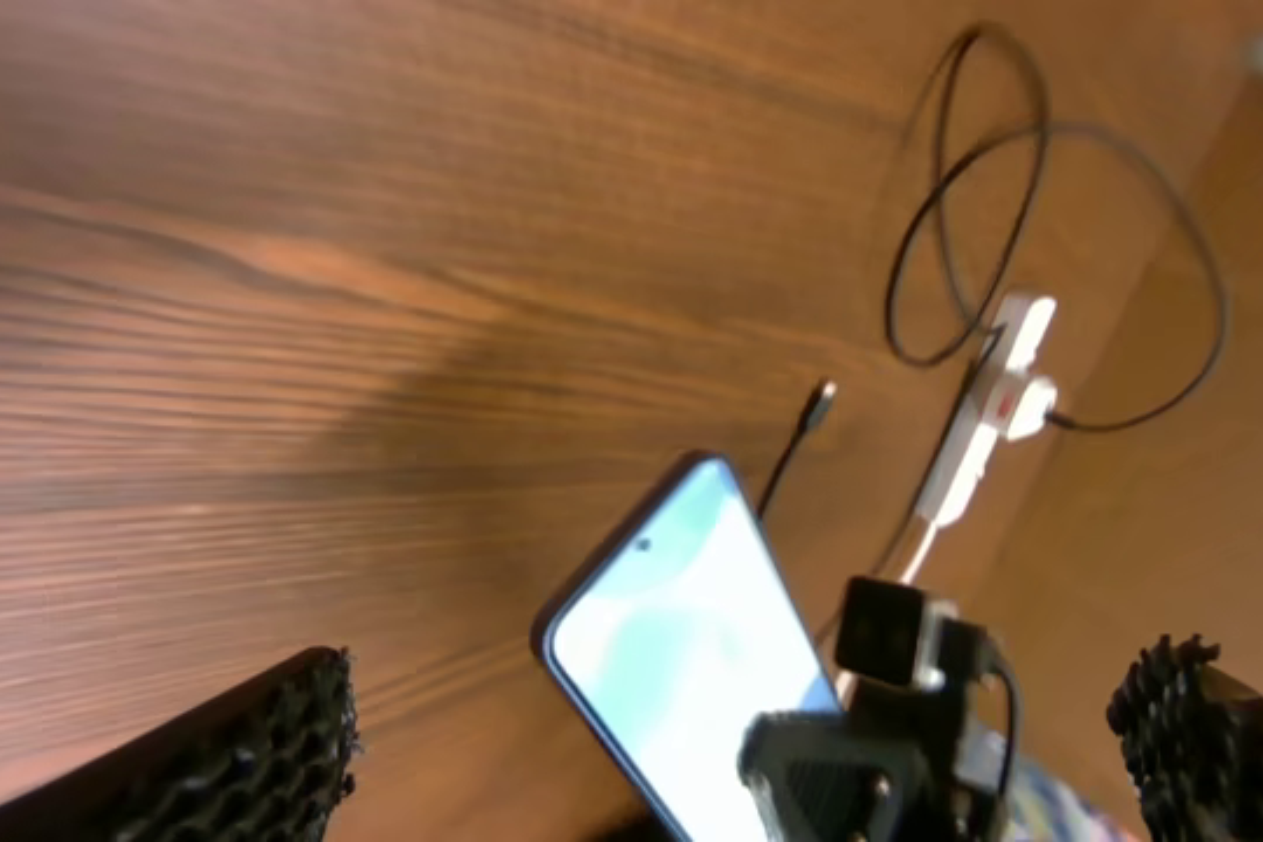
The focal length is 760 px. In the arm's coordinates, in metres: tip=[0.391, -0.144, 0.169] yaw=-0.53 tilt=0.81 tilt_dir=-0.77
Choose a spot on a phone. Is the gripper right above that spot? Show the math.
Phone: at (677, 653)
Going straight down, the gripper lands at: (229, 260)
Gap right in the image ≈ 0.047 m
Gap up in the image ≈ -0.093 m
Image right, in the arm's axes = (cos(yaw), sin(yaw)) = (cos(-0.53), sin(-0.53)) = (0.863, -0.506)
Image up, in the arm's axes = (-sin(yaw), cos(yaw)) = (0.506, 0.863)
Move = gap right × image right + gap up × image up = 0.047 × (0.863, -0.506) + (-0.093) × (0.506, 0.863) = (-0.006, -0.104) m
Target = tip + move = (0.391, -0.144) + (-0.006, -0.104) = (0.385, -0.248) m
Length of the move = √((-0.006)² + (-0.104)²) = 0.104 m
Lined up (within 0.02 m)? 0.104 ≥ 0.02, so no
